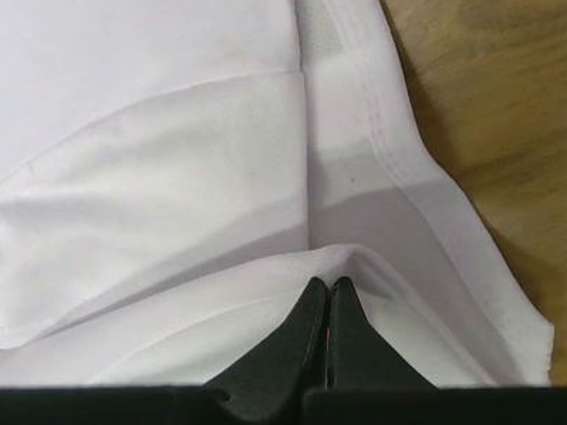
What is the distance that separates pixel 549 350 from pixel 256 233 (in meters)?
0.102

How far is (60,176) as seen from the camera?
21.7 centimetres

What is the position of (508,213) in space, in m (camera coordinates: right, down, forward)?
(0.065, 0.000, 0.156)

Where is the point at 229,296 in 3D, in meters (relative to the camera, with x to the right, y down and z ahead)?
(-0.019, 0.030, 0.205)

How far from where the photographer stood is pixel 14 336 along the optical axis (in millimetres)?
266

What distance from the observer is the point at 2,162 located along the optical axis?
231 mm

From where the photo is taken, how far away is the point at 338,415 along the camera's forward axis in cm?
3.3

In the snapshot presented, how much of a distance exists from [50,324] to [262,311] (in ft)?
0.367

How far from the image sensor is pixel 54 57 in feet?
0.658

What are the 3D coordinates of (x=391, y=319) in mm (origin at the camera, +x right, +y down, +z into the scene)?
(34, 34, 174)

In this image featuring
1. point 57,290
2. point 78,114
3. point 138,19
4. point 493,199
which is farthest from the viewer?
point 57,290

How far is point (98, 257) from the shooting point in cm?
22.8

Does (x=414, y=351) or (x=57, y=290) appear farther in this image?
(x=57, y=290)

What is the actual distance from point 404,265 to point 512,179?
4.4 centimetres

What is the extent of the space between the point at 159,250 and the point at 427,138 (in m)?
0.109

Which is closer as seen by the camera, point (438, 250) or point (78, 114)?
point (438, 250)

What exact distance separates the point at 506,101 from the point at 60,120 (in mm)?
154

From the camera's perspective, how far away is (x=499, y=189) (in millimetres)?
154

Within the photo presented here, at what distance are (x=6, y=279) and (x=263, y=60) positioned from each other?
0.157 m

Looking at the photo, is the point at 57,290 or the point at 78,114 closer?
the point at 78,114

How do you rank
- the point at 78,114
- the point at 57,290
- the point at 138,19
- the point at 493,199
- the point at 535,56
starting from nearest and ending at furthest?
the point at 535,56 < the point at 493,199 < the point at 138,19 < the point at 78,114 < the point at 57,290

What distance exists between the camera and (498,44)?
0.450 feet

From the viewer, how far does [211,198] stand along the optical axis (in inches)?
7.61
